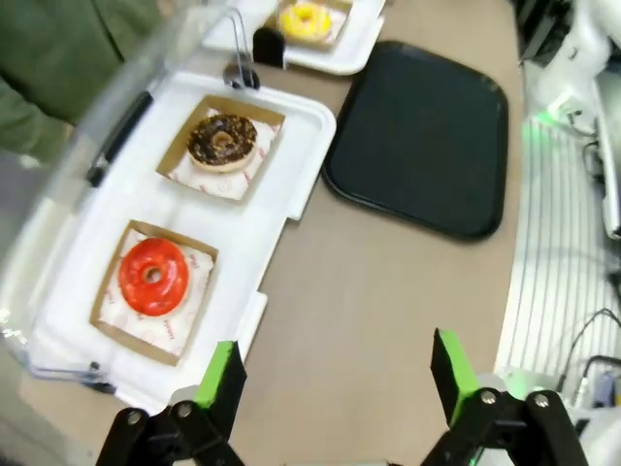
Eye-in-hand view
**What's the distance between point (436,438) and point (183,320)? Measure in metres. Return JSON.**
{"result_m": 0.331}

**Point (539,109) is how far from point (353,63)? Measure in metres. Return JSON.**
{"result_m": 0.548}

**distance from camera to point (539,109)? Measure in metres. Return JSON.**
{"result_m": 0.714}

